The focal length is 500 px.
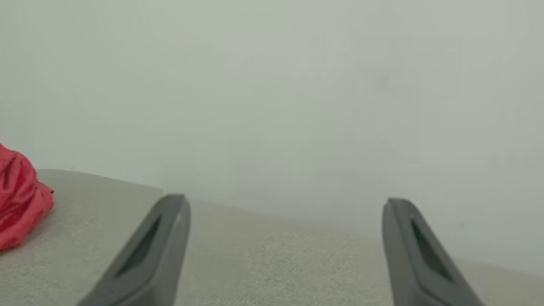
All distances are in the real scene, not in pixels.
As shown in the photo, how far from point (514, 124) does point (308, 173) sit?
28.3 centimetres

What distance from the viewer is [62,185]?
0.519 m

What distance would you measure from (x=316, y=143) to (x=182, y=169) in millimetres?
254

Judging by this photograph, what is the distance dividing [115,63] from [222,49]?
0.213 metres

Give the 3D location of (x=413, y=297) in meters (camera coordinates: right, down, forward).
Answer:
(0.023, 0.024, 0.081)

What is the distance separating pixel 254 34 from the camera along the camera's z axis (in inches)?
26.58

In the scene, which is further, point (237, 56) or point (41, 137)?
point (41, 137)

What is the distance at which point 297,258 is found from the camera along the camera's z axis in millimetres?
379

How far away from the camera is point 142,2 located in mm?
744

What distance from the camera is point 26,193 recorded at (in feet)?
1.359

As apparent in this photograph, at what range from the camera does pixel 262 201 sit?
2.523ft

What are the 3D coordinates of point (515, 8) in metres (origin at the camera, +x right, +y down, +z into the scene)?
(0.262, -0.156, 0.520)

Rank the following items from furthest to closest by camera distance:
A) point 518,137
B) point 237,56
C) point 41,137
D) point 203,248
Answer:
point 41,137 → point 237,56 → point 518,137 → point 203,248

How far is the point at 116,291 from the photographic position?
3.28 inches

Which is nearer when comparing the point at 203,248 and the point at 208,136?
the point at 203,248

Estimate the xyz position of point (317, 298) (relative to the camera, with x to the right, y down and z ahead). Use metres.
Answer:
(0.029, 0.096, 0.329)

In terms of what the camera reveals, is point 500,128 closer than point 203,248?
No

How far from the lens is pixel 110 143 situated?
0.884 metres

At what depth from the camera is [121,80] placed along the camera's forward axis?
2.686 feet

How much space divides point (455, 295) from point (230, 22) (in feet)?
2.125

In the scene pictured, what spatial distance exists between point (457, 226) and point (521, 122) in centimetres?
16.3

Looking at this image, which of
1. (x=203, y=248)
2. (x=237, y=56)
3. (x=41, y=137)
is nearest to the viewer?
(x=203, y=248)

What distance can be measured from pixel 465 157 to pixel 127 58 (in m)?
0.532
